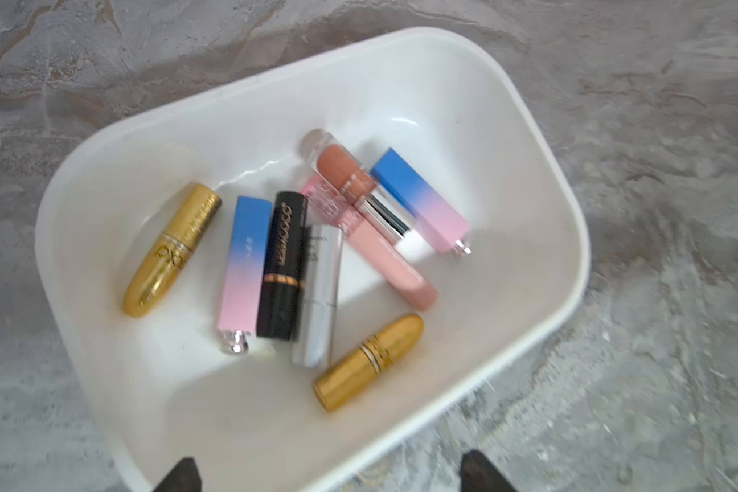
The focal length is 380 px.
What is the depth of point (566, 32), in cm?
33.3
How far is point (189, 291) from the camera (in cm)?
21.6
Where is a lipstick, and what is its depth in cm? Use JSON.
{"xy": [381, 254], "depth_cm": 23.2}
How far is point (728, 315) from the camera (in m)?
0.306
